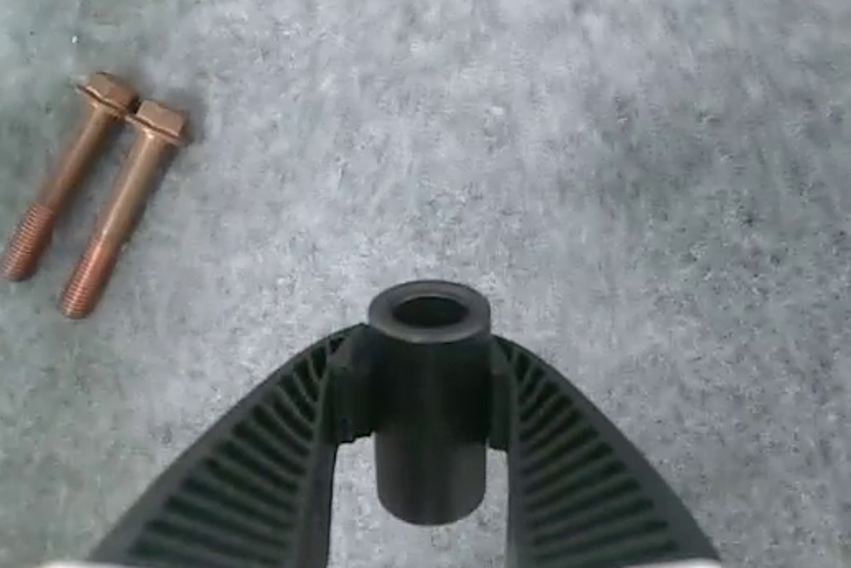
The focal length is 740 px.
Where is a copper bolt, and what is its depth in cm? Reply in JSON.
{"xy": [107, 94], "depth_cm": 23.3}
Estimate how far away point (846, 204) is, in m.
0.213
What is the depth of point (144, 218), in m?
0.244
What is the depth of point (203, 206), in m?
0.242
